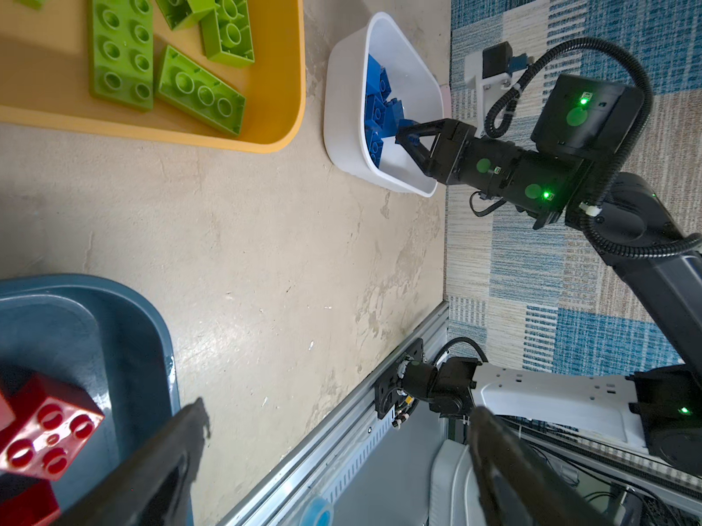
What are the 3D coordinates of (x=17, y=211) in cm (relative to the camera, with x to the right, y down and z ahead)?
(-17.9, -2.6, 15.1)

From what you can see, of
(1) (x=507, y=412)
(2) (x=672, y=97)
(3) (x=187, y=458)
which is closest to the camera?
(3) (x=187, y=458)

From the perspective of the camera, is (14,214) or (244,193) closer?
(14,214)

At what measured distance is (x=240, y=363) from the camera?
0.274m

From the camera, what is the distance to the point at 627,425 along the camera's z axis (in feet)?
1.200

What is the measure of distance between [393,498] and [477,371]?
31.6cm

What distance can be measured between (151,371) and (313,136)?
260 mm

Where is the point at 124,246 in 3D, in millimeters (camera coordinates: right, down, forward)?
(-151, -11, 191)

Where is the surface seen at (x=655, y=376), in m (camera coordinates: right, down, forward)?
(0.355, 0.124, 0.357)

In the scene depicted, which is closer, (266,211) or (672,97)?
(266,211)

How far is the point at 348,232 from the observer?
39.6cm

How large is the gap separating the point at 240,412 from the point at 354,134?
0.284 meters

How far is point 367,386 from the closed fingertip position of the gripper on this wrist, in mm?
412

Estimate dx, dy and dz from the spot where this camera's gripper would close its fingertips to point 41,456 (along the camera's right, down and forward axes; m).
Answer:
(-0.150, 0.042, 0.046)

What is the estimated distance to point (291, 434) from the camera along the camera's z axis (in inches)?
13.52

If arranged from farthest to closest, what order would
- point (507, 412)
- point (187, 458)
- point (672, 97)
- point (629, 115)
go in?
point (672, 97) > point (507, 412) > point (629, 115) > point (187, 458)

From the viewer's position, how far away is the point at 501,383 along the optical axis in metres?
0.467

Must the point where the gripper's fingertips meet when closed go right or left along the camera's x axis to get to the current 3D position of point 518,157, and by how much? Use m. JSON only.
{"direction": "right", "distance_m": 0.185}

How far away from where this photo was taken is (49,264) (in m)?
0.162

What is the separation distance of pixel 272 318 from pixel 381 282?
23.1 cm

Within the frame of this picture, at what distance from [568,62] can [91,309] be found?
2.739 ft

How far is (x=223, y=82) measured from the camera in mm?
234

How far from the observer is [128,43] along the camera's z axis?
17.2cm

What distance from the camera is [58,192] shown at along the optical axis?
16.4 cm

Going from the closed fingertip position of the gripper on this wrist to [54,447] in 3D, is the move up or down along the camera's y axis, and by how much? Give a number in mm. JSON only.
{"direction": "down", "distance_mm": 39}

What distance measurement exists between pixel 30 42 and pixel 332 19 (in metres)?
0.294

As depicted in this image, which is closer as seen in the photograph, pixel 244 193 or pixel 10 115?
pixel 10 115
